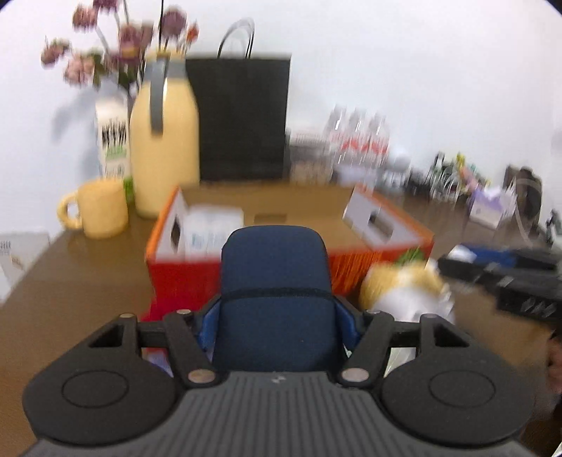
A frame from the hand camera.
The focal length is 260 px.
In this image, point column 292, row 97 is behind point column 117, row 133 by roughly 18.3 centimeters.
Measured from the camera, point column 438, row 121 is 71.0 centimeters away.
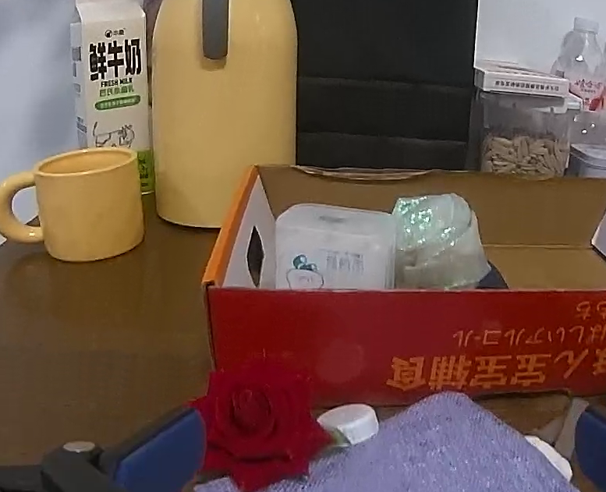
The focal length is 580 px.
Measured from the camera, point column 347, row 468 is 23.6 centimeters away.
